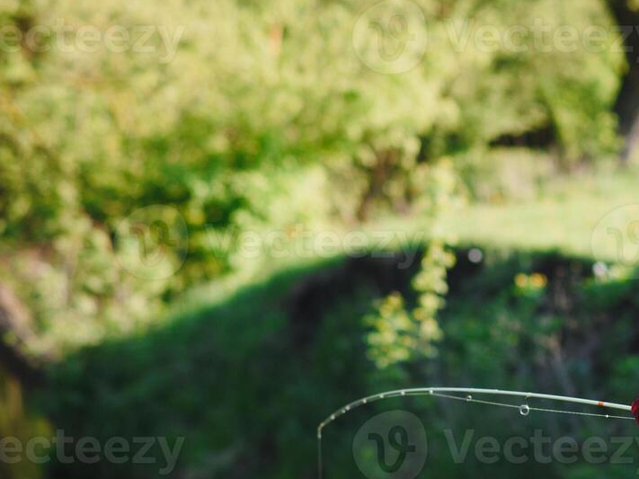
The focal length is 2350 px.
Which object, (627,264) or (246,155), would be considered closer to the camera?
(627,264)

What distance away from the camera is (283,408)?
2628 centimetres

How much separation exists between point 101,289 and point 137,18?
14.6 feet

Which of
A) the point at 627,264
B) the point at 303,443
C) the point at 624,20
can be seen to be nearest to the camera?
the point at 627,264

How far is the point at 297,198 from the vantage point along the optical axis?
33.5 metres

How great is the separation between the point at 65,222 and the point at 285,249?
3.79 meters

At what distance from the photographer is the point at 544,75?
48428mm

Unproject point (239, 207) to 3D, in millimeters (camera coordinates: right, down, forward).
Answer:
(-1113, -450, 32873)

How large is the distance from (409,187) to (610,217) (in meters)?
21.7

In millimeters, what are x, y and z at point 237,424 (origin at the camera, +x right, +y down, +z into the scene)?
(-938, 2127, 27054)

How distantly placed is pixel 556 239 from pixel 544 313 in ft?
7.84

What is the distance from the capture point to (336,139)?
3406 centimetres

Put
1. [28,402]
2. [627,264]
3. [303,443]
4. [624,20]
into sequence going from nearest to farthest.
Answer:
1. [627,264]
2. [303,443]
3. [28,402]
4. [624,20]

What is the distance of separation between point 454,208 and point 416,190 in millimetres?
20202

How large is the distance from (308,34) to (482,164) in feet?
52.5

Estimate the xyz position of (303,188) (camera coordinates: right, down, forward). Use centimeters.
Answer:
(-23, -74, 3392)

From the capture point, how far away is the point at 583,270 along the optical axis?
68.3 ft

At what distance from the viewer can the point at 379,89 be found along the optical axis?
3360 cm

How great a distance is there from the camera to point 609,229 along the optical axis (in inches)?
923

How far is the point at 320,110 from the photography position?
3308cm

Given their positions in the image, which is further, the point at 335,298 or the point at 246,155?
the point at 246,155

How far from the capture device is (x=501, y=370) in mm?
19729

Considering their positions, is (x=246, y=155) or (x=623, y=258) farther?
(x=246, y=155)
